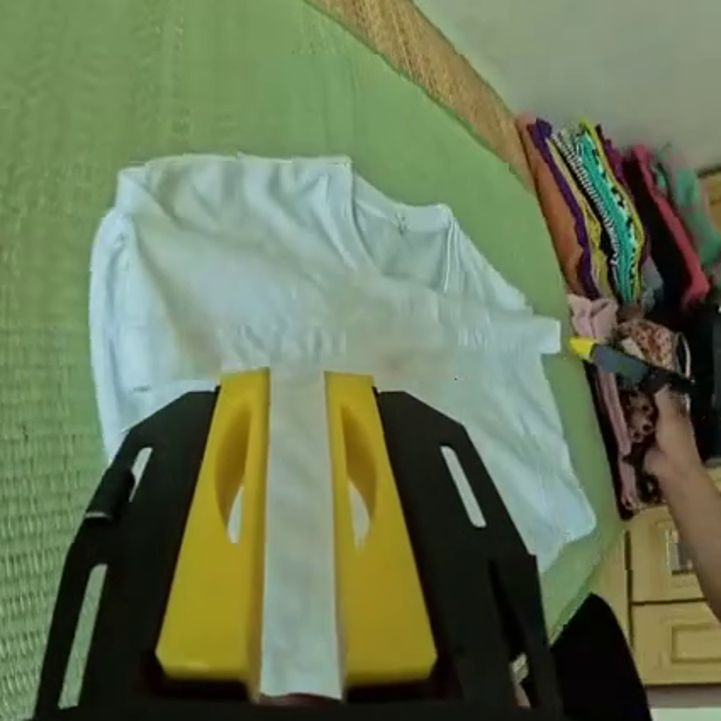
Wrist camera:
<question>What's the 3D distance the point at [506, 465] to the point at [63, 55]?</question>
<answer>20.7 inches or so.</answer>
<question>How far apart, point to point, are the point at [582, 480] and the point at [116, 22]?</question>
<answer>I get 32.2 inches.</answer>
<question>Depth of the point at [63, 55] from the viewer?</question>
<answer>Depth: 8.3 inches.</answer>
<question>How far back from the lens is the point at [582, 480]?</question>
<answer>I'd say 28.4 inches.</answer>
